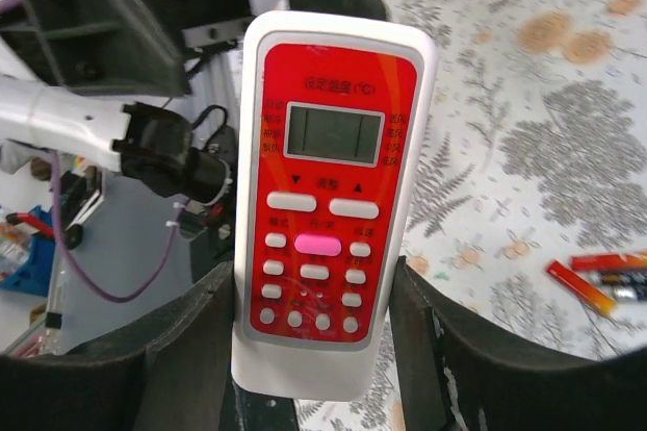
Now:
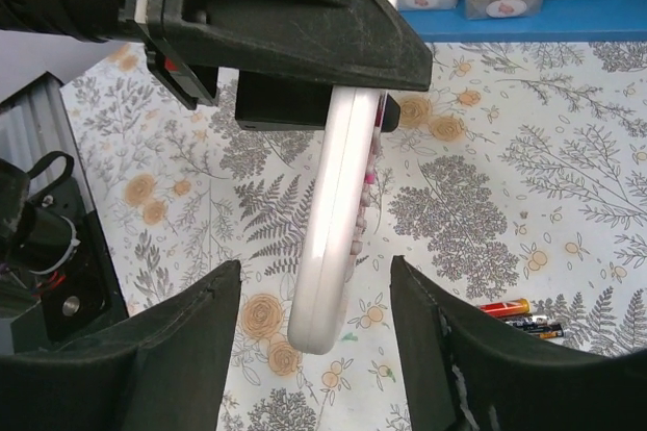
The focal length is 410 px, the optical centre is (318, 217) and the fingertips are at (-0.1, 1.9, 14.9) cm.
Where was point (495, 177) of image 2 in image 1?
[642, 103]
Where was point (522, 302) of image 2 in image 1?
out of view
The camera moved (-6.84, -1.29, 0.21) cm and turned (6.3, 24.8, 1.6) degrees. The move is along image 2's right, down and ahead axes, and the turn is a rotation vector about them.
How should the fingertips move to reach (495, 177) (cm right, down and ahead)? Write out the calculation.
Same point in image 1: (642, 103)
Lens distortion: small
Without the rotation = (642, 103) rotated by (-6.3, -24.8, -1.6) degrees = (411, 163)
Disparity in x = 411 - 495 = -84 px
Pixels from centre = 411 - 318 = 93 px
Depth = (focal length × move right - pixels from centre × move ahead) / disparity = (410 × (-6.84) - 93 × 0.21) / (-84) = (-2804.4 - 19.53) / (-84) = -2823.93 / (-84) = 33.6 cm
Right of the camera = (x - centre x) × depth / focal length = (495 - 318) × 33.6 / 410 = 14.5 cm
Down from the camera = (y - centre y) × depth / focal length = (177 - 217) × 33.6 / 410 = -3.3 cm
Offset = (right, down, depth) - fingertips = (14.5, -3.3, 33.6) - (-0.1, 1.9, 14.9) = (14.6, -5.2, 18.7) cm
Would closing now pinch that exact spot? no
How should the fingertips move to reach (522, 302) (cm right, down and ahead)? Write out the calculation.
Same point in image 1: out of view, so can't triangulate
Estimated depth ≈ 29.1 cm
Right of the camera = (x - centre x) × depth / focal length = (522 - 318) × 29.1 / 410 = 14.5 cm
Down from the camera = (y - centre y) × depth / focal length = (302 - 217) × 29.1 / 410 = 6.0 cm
Offset = (right, down, depth) - fingertips = (14.5, 6.0, 29.1) - (-0.1, 1.9, 14.9) = (14.6, 4.1, 14.2) cm
Would closing now pinch that exact spot? no
